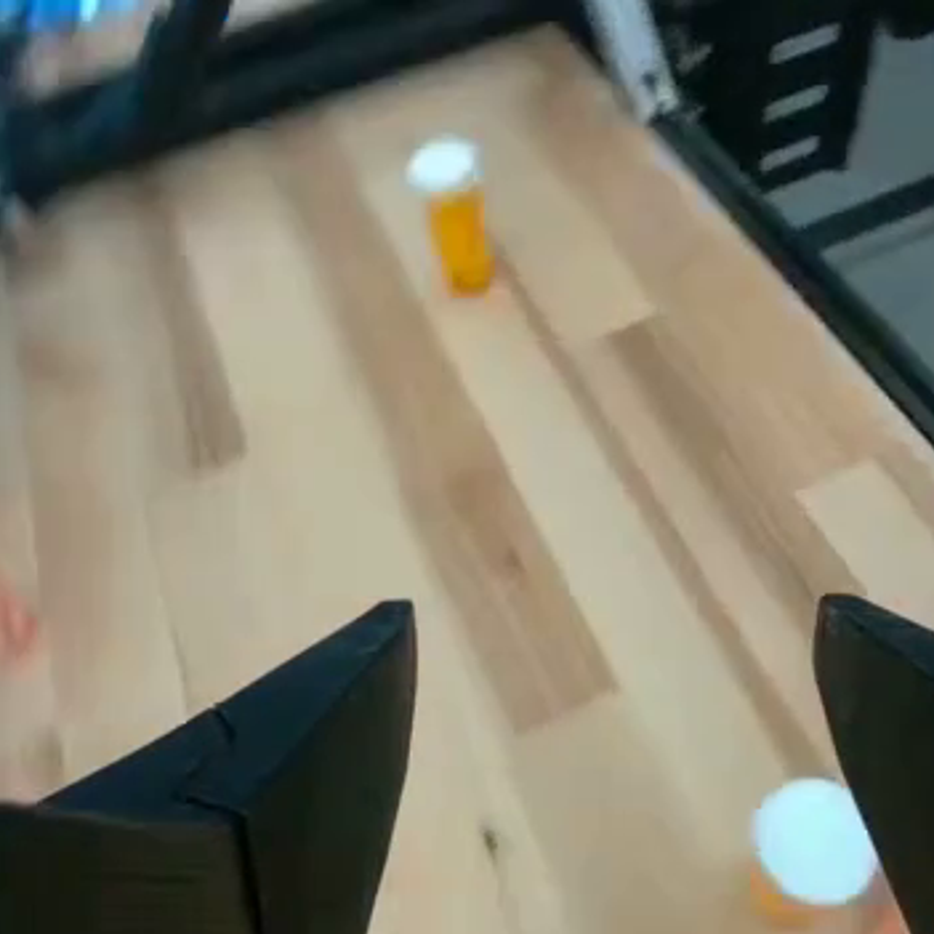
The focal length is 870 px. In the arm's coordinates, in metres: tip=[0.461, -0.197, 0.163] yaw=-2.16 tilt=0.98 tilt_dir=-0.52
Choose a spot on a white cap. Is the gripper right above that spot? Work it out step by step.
White cap: pixel (815, 839)
Going straight down, the gripper lands at: (637, 897)
Error right in the picture ≈ 0.040 m
Error up in the picture ≈ -0.001 m
Picture right, in the arm's axes = (cos(yaw), sin(yaw)) = (cos(-2.16), sin(-2.16)) = (-0.556, -0.831)
Picture up, in the arm's axes = (-sin(yaw), cos(yaw)) = (0.831, -0.556)
Move = error right · picture right + error up · picture up = 0.040 · (-0.556, -0.831) + (-0.001) · (0.831, -0.556) = (-0.023, -0.033) m
Goal = tip + move = (0.461, -0.197) + (-0.023, -0.033) = (0.438, -0.230) m
Distance to move = √((-0.023)² + (-0.033)²) = 0.040 m
Lined up (within 0.02 m)? 0.040 ≥ 0.02, so no
